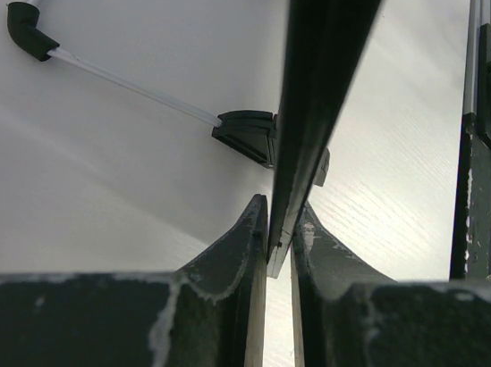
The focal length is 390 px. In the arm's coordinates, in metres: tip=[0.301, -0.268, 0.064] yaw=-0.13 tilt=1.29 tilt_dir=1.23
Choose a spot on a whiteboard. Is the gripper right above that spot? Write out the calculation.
Whiteboard: pixel (399, 117)
Spot straight below the gripper: (211, 223)
Offset right in the picture ≈ 0.174 m
Offset up in the picture ≈ 0.109 m
Picture right, in the arm's axes = (cos(yaw), sin(yaw)) = (cos(-0.13), sin(-0.13)) = (0.992, -0.130)
Picture up, in the arm's axes = (-sin(yaw), cos(yaw)) = (0.130, 0.992)
Move = offset right × picture right + offset up × picture up = 0.174 × (0.992, -0.130) + 0.109 × (0.130, 0.992) = (0.187, 0.086) m
Goal = tip + move = (0.301, -0.268) + (0.187, 0.086) = (0.488, -0.182) m
Distance to move = √(0.187² + 0.086²) = 0.206 m
Lined up (within 0.02 m)? 0.206 ≥ 0.02, so no
